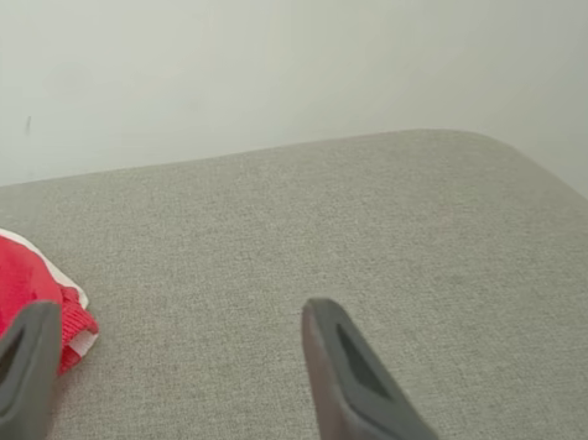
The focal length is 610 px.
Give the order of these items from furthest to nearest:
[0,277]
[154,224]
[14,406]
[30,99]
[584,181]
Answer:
[584,181] → [30,99] → [154,224] → [0,277] → [14,406]

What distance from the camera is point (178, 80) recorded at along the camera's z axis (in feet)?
2.04

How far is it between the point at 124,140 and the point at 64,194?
0.20 metres

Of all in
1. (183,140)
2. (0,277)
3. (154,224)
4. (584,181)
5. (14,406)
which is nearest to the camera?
(14,406)

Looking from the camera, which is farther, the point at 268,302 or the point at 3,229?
the point at 3,229

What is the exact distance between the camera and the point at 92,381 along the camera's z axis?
27.2 centimetres

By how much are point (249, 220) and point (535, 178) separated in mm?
221

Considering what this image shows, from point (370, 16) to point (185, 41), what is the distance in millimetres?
186

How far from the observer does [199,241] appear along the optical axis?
0.38m

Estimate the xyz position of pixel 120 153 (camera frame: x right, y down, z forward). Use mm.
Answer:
(-188, -72, 643)

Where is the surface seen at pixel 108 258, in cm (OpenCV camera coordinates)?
(-11.3, 2.3, 35.7)

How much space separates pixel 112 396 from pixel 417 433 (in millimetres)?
218

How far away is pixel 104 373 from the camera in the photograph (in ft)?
0.91

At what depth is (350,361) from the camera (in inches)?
3.68

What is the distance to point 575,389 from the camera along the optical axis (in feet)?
0.93

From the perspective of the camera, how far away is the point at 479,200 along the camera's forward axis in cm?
43.0

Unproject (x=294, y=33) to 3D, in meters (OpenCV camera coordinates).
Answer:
(-0.002, -0.185, 0.622)

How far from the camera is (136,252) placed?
0.36 meters

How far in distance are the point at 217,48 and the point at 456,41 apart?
9.65 inches

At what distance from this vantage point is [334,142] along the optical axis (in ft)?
1.76

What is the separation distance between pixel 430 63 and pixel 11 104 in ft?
1.43

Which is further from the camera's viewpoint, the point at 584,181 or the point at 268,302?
the point at 584,181

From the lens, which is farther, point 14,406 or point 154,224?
point 154,224
